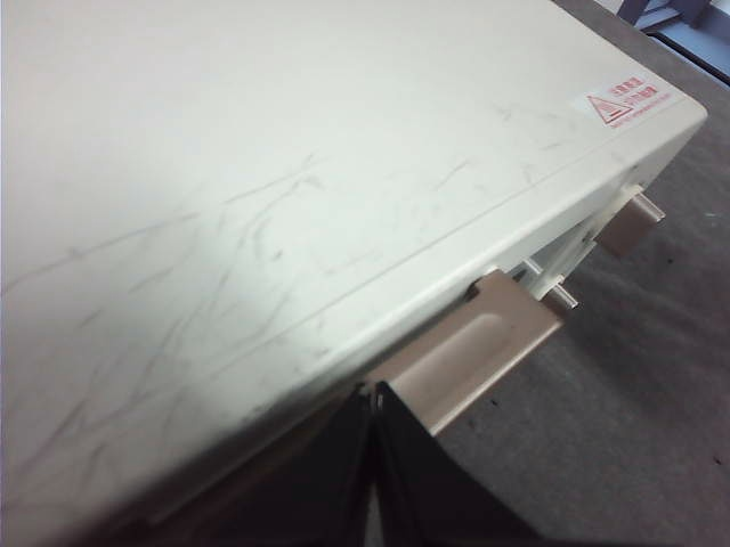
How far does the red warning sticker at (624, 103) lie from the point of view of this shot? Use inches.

8.5 in

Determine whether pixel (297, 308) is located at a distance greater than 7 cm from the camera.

yep

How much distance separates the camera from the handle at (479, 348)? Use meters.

0.146 m

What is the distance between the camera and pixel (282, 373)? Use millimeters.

116 mm

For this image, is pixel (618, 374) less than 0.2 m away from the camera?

nope

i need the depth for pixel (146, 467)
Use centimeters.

10.0 cm

